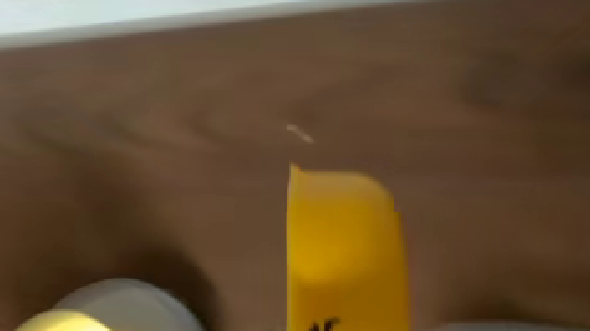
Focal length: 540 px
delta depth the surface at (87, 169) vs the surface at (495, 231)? The gap is 12.4 cm.
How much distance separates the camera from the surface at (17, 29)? Its depth is about 59.3 cm.
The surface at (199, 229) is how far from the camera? Its depth is about 45.6 cm.
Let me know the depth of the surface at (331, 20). It's about 48.7 cm away.
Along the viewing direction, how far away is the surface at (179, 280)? Looks like 44.6 cm.
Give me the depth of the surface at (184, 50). 52.3 cm from the camera.
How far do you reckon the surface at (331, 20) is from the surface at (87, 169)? ~26.6 cm
